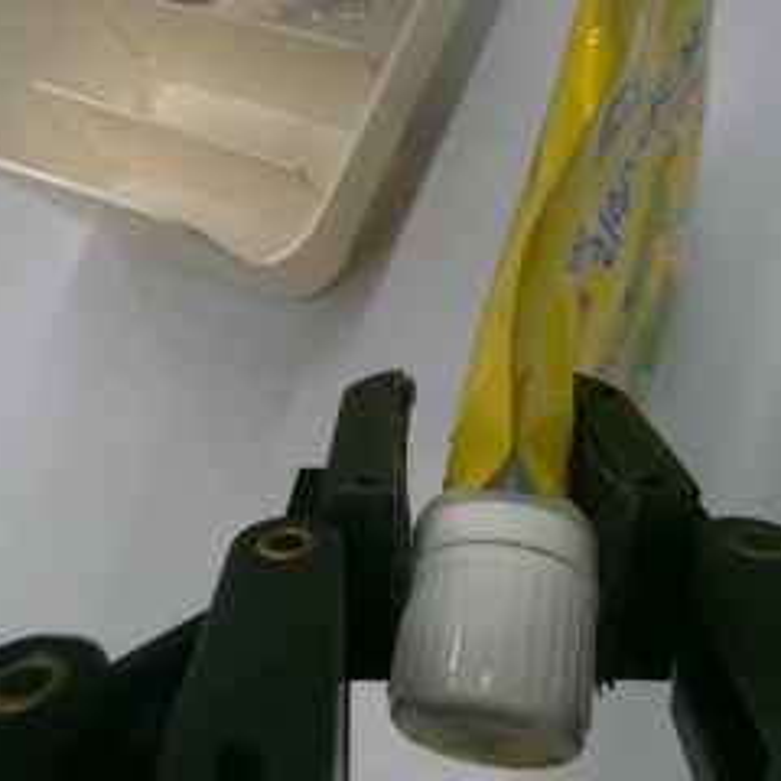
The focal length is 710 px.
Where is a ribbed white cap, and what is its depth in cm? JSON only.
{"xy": [493, 678], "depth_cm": 6.9}
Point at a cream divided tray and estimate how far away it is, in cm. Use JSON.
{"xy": [180, 82], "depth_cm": 32.6}
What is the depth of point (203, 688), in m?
0.06
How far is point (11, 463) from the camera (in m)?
0.30
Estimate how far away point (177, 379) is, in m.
0.30
